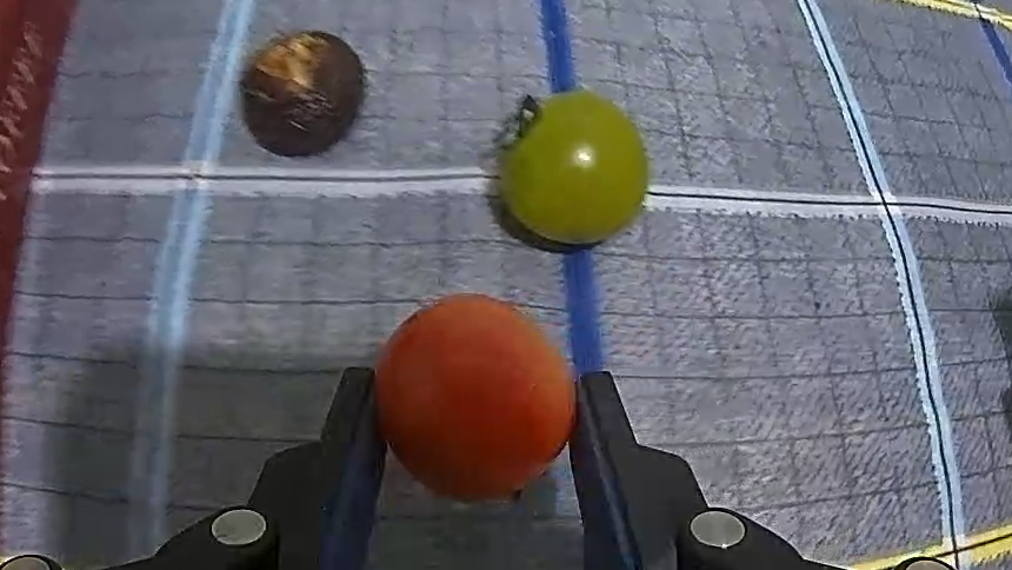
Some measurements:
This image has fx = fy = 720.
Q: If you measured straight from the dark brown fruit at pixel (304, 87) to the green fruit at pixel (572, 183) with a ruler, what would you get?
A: 7.3 centimeters or so.
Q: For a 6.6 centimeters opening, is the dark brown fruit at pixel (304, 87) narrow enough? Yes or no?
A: yes
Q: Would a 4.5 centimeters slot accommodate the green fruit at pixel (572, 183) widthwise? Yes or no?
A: yes
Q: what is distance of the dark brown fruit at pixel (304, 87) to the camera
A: Maybe 18.3 centimeters.
